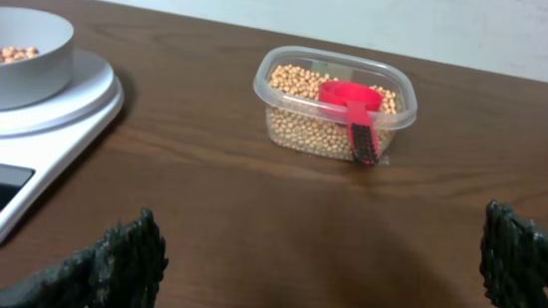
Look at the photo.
Q: Still short of the white scale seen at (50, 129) after the jaws advance 300mm straight ahead? Write 1 for yes and 0 for no.
A: 0
Q: Say the move that gets the fingers lined up with the white bowl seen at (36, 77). Answer in millimeters.
A: Left 227mm / up 0mm.
Q: How far must the arm move sideways so the gripper is aligned with the white scale? Answer in millimeters.
A: Left 231mm.
Q: What's the remaining forward stroke to the white bowl? Answer in millimeters.
A: 178mm.
Q: gripper to the red scoop: go left or go right?
A: Right.
Q: Where along the depth axis is the red scoop, counting from the camera? Answer in millimeters.
A: 349mm.
